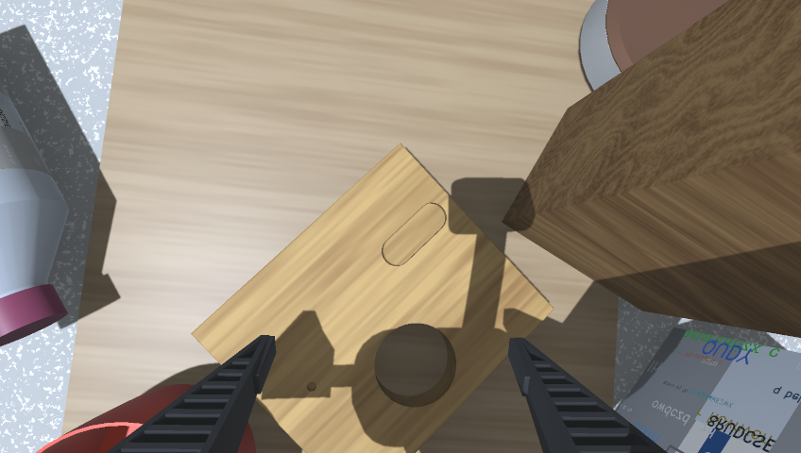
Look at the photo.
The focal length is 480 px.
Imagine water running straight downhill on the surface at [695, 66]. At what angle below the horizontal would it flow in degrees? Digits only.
90
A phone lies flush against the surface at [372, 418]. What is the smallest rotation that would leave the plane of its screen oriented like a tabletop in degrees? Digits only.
0
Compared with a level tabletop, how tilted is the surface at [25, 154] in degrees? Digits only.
83
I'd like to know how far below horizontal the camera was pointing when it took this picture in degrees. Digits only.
82
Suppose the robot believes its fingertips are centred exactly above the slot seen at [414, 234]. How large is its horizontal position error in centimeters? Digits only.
5
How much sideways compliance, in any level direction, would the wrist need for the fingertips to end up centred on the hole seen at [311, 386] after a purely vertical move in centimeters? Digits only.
4
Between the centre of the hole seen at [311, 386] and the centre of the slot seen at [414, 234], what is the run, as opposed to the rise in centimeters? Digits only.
8
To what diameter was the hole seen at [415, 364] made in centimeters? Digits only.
4
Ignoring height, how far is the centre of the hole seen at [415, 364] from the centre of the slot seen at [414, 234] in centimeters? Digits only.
6
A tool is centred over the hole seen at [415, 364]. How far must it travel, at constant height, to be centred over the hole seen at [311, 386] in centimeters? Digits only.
5
